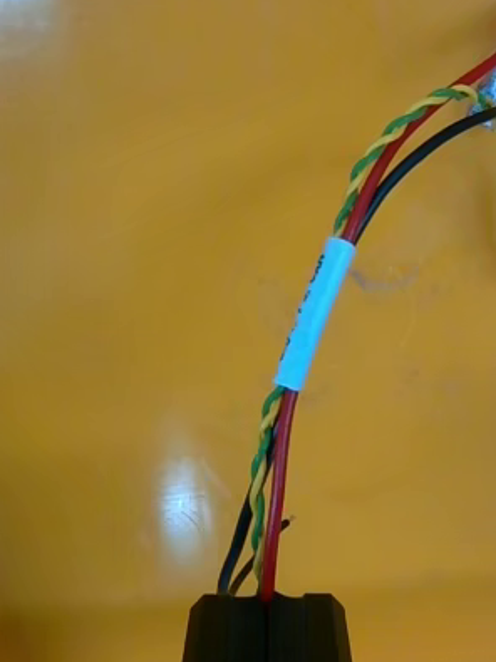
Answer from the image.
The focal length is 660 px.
Q: From where this photo was taken, how far away is the surface at (488, 260), in inches? A rough figure will do.
A: 6
Q: Report the point-to-point distance between the surface at (473, 346) and the surface at (170, 434). I need it in inches. A rough figure will do.
A: 3
Q: Compare the depth of the surface at (74, 292) and the surface at (387, 565); which is closer to the camera?
A: surface at (74, 292)
Q: How much distance separates the camera from the surface at (387, 431), in inches? A rough figure will do.
A: 7
